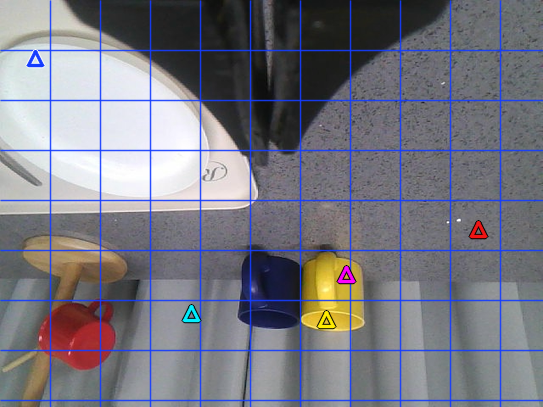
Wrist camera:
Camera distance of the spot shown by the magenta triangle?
22.6 in
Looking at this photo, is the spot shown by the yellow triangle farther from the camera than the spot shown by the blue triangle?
yes
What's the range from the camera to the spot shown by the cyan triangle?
26.6 in
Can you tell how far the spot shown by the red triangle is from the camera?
19.5 in
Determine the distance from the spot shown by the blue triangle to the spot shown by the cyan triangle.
17.9 in
